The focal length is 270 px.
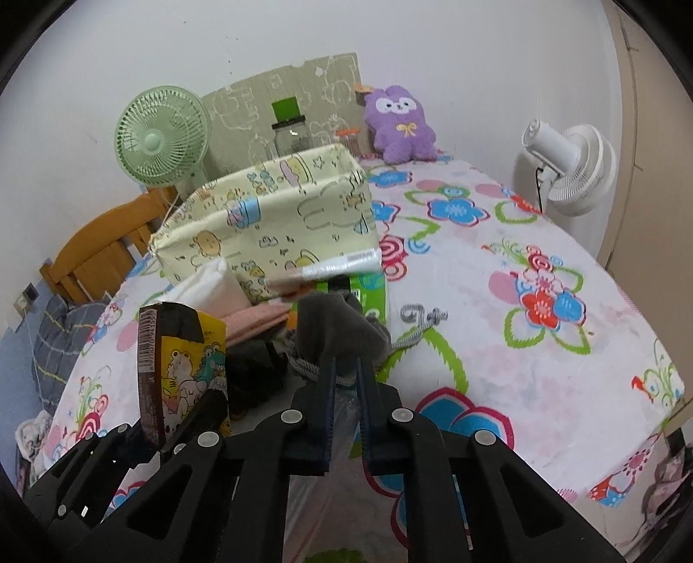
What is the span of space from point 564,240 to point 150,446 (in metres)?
0.40

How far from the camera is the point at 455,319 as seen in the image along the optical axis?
0.19 metres

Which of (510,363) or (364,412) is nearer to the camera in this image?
(364,412)

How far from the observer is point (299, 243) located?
0.21 metres

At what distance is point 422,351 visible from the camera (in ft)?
0.57

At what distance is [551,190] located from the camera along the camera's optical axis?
0.52 metres

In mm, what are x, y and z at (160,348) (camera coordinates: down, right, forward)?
(23, -83, 98)

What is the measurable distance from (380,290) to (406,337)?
0.04 meters

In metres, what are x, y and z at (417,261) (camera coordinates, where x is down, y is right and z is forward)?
(-0.033, 0.069, 0.244)

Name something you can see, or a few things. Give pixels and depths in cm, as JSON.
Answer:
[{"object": "grey drawstring", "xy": [423, 325], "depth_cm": 18.6}, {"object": "pink cloth", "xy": [256, 320], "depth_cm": 18.3}, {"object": "flowered sheet", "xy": [541, 303], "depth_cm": 17.4}, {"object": "green box", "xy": [368, 290], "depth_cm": 19.4}, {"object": "dark grey cloth pouch", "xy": [335, 331], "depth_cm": 14.0}]

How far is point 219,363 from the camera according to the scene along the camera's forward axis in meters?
0.13

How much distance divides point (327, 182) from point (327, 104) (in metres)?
0.51

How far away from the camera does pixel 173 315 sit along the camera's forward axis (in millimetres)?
107

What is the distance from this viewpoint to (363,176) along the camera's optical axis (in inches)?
7.17

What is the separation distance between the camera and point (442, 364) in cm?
16.2

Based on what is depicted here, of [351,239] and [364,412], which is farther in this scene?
[351,239]

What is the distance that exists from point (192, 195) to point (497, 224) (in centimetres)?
36.5
